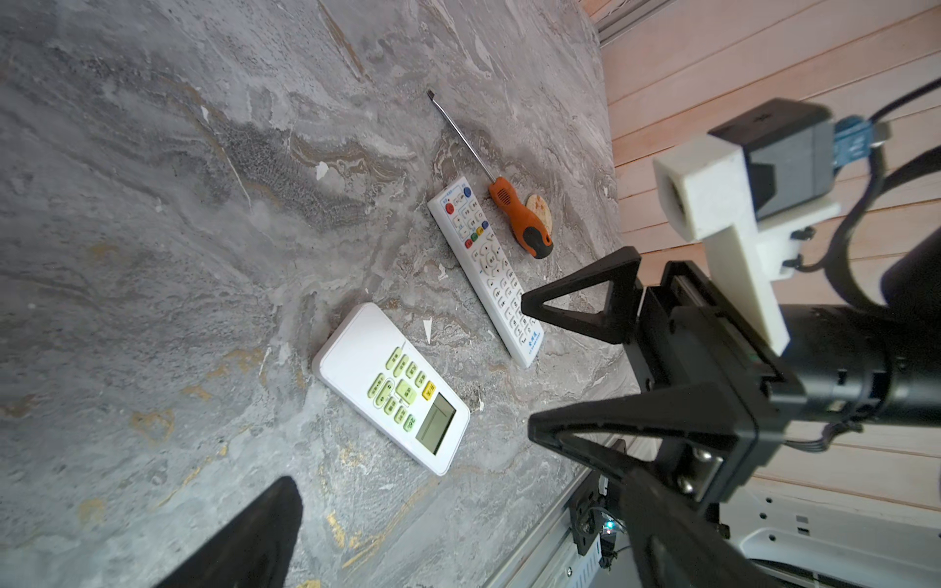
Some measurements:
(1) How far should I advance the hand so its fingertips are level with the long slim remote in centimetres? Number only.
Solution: 22.1
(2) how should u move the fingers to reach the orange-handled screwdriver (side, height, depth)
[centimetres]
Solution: right 6.9, up 0.5 and forward 29.2
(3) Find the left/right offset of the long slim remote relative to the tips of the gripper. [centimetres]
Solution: right 2.8
